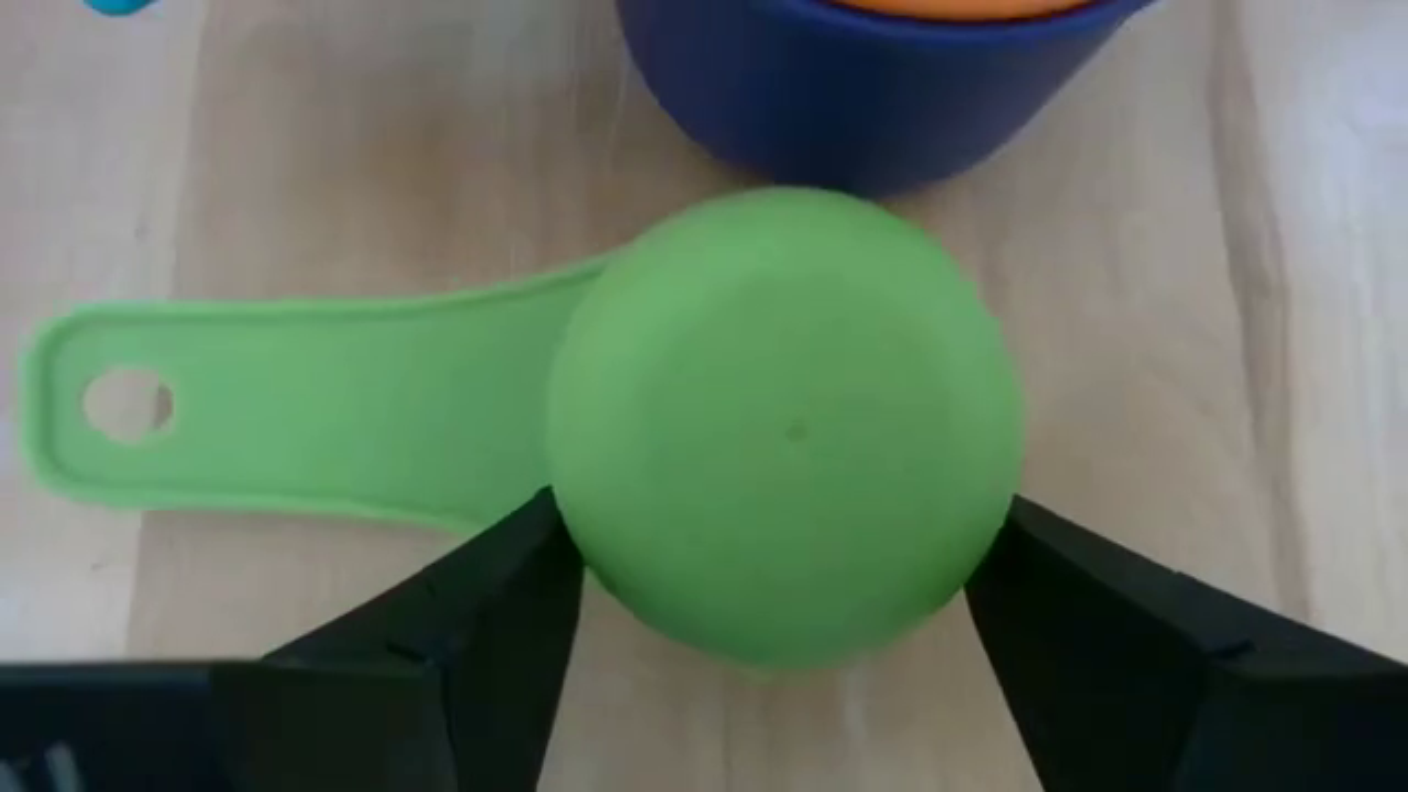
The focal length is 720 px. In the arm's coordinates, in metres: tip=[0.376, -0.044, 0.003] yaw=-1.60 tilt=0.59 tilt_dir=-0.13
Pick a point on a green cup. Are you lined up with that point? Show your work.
Green cup: at (784, 419)
Spot straight below the gripper: (776, 527)
Gap right in the image ≈ -0.003 m
Gap up in the image ≈ 0.010 m
Image right, in the arm's axes = (cos(yaw), sin(yaw)) = (cos(-1.60), sin(-1.60)) = (-0.029, -1.000)
Image up, in the arm's axes = (-sin(yaw), cos(yaw)) = (1.000, -0.029)
Move = gap right · image right + gap up · image up = -0.003 · (-0.029, -1.000) + 0.010 · (1.000, -0.029) = (0.010, 0.003) m
Target = tip + move = (0.376, -0.044) + (0.010, 0.003) = (0.386, -0.041) m
Length of the move = √(0.010² + 0.003²) = 0.010 m
Lined up (within 0.02 m)? 0.010 < 0.02, so yes
